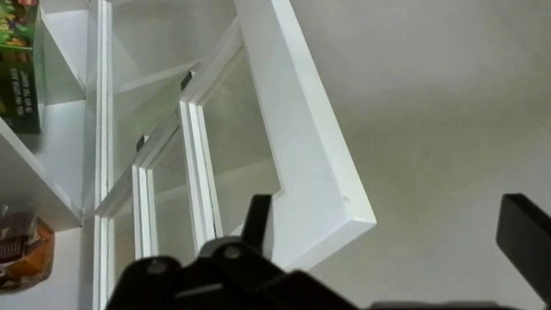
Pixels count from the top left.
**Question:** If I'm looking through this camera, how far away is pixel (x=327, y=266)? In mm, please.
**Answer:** about 698 mm

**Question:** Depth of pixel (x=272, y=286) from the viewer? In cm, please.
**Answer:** about 9.5 cm

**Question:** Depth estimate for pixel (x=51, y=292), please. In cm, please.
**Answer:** about 65.8 cm

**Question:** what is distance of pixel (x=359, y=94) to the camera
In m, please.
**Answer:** about 0.907 m

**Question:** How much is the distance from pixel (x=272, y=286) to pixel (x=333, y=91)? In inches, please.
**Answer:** about 33.3 in

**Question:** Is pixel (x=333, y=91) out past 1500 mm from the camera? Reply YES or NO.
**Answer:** NO

